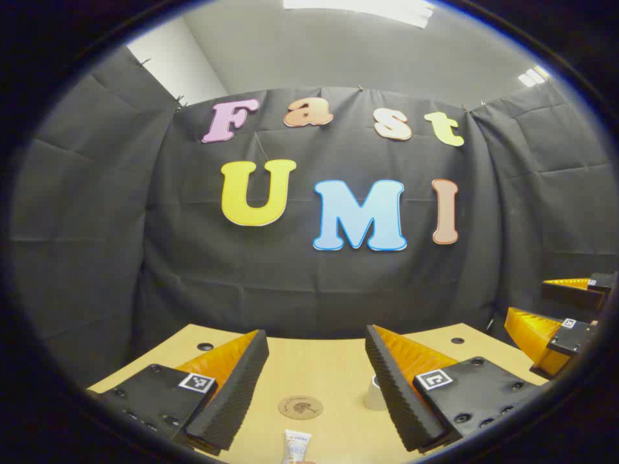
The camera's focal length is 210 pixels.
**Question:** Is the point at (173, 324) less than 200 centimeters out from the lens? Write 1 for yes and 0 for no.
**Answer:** 1

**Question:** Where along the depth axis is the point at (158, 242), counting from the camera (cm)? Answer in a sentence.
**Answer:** The estimated depth of the point at (158, 242) from the camera is 90.6 centimeters.

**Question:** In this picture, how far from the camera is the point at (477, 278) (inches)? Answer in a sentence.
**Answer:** The point at (477, 278) has a depth from the camera of 31.3 inches.

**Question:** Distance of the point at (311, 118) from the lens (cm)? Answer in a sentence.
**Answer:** The camera sees the point at (311, 118) at a depth of 97.9 centimeters.

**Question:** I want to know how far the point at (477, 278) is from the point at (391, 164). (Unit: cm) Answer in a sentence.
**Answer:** The segment joining the point at (477, 278) and the point at (391, 164) has a length of 81.9 centimeters.

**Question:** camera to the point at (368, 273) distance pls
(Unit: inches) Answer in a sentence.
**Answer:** In camera coordinates, the point at (368, 273) has a depth of 34.0 inches.

